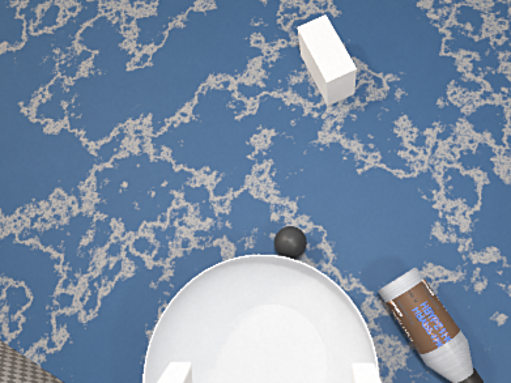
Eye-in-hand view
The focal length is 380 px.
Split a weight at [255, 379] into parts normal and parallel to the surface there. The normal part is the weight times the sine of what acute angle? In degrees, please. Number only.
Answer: 90
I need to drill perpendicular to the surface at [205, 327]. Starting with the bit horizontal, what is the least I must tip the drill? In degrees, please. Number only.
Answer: 54
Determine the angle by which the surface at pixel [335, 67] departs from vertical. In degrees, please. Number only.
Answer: 90
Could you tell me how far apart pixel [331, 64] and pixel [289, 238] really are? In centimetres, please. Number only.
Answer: 22.2
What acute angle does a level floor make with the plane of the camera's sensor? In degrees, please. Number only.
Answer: 20
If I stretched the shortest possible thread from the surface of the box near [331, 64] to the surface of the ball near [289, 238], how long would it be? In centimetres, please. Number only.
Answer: 17.9
